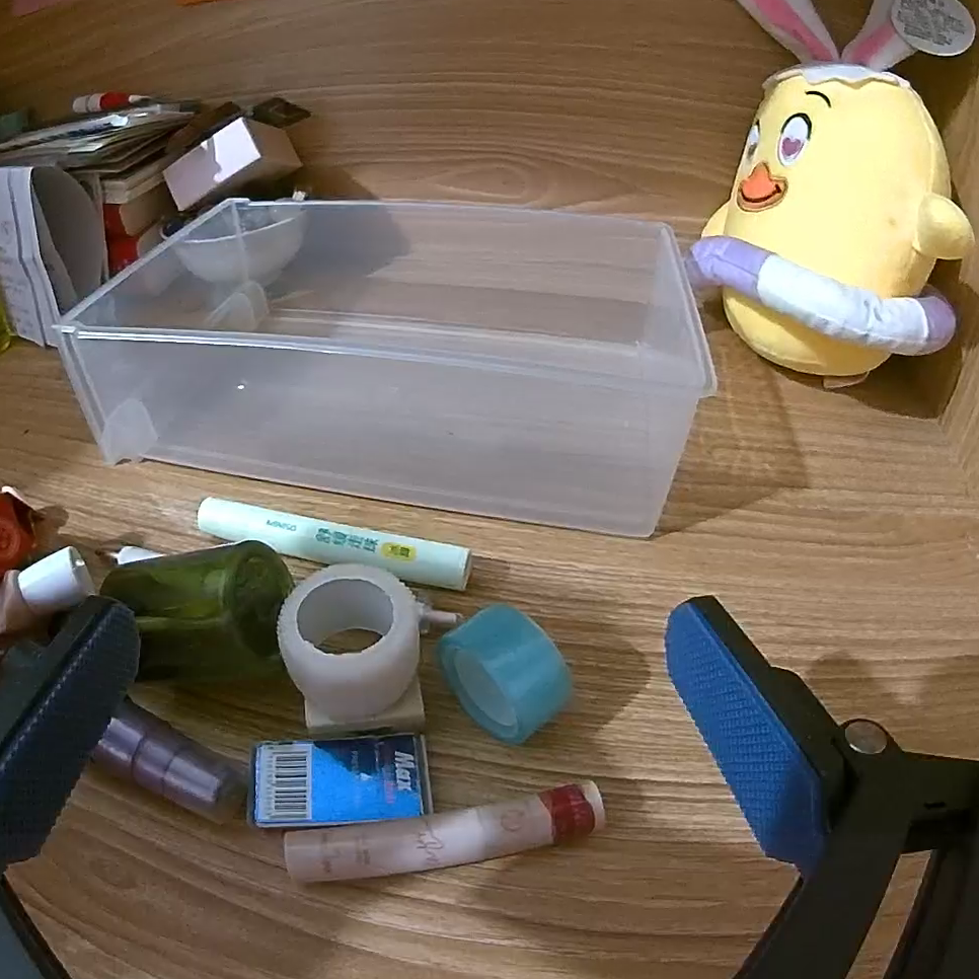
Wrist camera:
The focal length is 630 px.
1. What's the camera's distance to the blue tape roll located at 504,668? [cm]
15.0 cm
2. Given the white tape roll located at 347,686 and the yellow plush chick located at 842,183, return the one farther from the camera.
the yellow plush chick
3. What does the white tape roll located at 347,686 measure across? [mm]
36 mm
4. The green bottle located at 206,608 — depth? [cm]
15.9 cm
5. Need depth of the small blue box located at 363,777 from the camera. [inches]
6.1 in
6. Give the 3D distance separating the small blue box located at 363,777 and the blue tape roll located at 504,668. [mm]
51 mm
